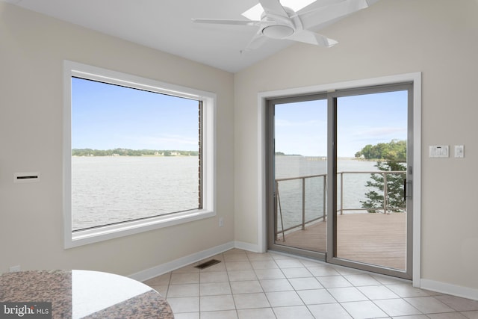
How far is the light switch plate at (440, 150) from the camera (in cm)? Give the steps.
Edge pixels: (428, 151), (449, 151)
True span ≈ 20.1 cm
Apparent span = 449 - 428 = 21 px
Focal length ≈ 310 px
Depth = focal length · true span / apparent span = 310 · 20.1 / 21 = 296.7 cm
